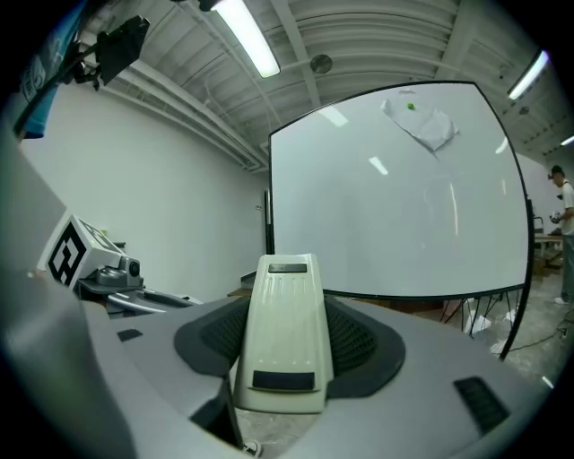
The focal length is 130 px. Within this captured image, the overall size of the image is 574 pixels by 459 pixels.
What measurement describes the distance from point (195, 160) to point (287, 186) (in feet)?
5.89

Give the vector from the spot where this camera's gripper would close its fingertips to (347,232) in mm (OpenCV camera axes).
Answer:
(239, -36, 397)

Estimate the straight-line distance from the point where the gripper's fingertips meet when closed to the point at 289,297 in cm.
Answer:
1.9

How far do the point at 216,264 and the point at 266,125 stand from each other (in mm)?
2375

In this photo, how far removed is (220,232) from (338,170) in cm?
203.7

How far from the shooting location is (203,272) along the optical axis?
1685 millimetres

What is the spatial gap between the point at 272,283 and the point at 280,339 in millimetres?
39

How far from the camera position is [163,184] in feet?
3.99

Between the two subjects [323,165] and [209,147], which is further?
[209,147]

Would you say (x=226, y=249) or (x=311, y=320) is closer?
(x=311, y=320)

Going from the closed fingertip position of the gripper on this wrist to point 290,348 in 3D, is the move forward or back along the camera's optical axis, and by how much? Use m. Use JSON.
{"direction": "back", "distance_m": 0.042}

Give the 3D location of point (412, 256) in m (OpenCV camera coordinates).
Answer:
(0.425, 0.098, 0.364)

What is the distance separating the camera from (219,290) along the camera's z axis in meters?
1.91

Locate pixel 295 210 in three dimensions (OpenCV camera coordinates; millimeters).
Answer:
(37, -86, 647)

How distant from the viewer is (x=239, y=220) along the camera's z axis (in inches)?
98.68

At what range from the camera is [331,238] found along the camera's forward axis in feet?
1.77

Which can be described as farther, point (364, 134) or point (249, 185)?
point (249, 185)

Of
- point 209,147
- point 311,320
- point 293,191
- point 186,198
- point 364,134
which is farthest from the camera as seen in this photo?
point 209,147

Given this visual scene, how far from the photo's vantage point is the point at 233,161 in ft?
7.85

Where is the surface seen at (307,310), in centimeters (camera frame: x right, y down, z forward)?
(1.3, 5.5, 8.2)

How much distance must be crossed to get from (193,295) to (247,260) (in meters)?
1.26

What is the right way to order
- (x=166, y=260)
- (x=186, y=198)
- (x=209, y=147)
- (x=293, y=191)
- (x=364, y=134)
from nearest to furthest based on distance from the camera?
(x=364, y=134)
(x=293, y=191)
(x=166, y=260)
(x=186, y=198)
(x=209, y=147)

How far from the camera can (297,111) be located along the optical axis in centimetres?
169.8

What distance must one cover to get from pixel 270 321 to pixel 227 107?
2391 mm

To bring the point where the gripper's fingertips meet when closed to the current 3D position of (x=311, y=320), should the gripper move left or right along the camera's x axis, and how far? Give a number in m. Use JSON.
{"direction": "right", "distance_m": 0.022}

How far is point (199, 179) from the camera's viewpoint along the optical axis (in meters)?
1.71

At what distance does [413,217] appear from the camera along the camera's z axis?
1.202ft
